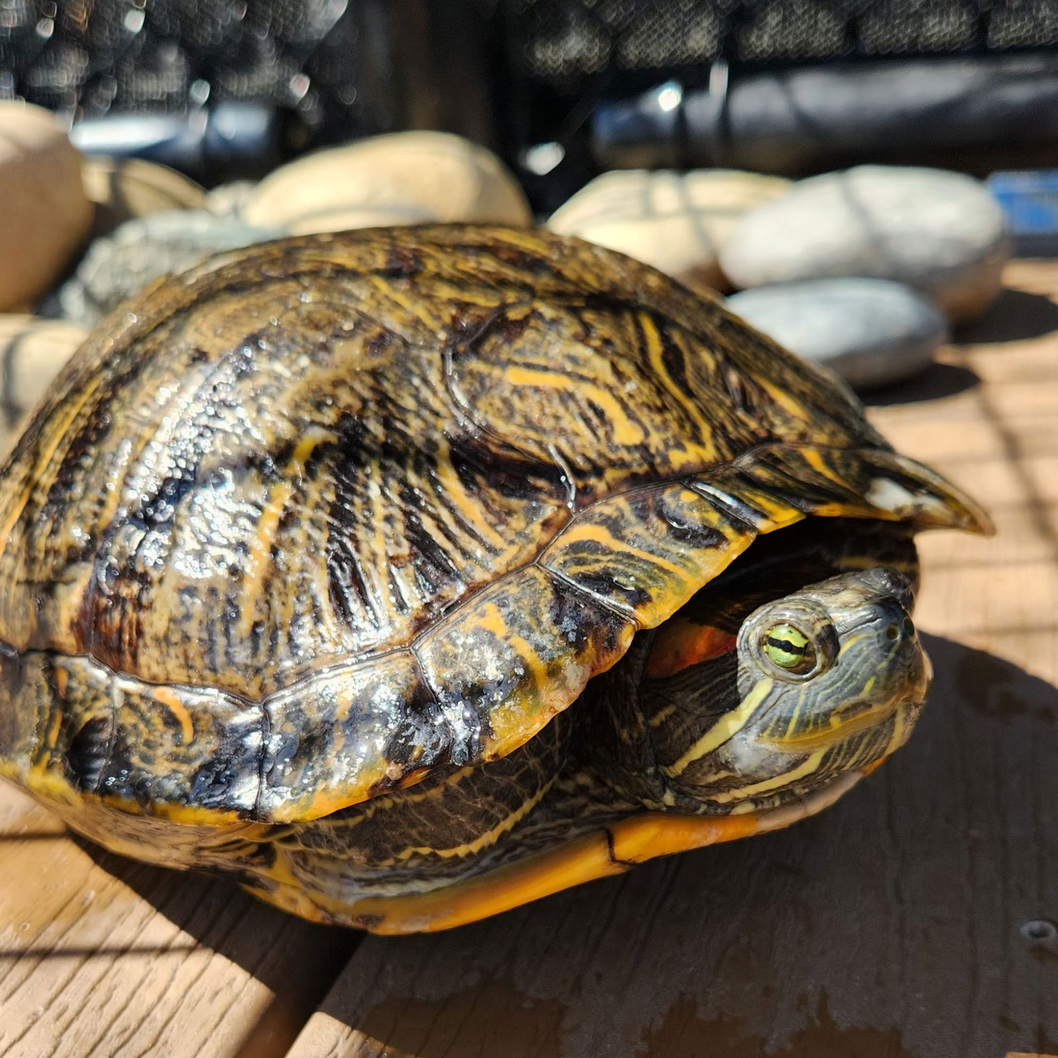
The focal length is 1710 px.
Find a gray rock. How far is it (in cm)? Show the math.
Pixel: (879, 235)
Endpoints: (731, 233), (1008, 239)
Size in pixels = √((1008 − 731)² + (239 − 233)²) = 277 px
True size ≈ 8.5 cm
Depth = focal length × true size ÷ size in pixels = 1710 × 8.5 ÷ 277 = 52.5 cm
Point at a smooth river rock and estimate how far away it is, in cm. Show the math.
Pixel: (391, 186)
Endpoints: (253, 195), (516, 180)
Size in pixels = √((516 − 253)² + (195 − 180)²) = 263 px
True size ≈ 9.0 cm
Depth = focal length × true size ÷ size in pixels = 1710 × 9.0 ÷ 263 = 58.5 cm
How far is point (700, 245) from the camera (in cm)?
57.1
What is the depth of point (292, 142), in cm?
71.7
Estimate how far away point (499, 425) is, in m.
0.242
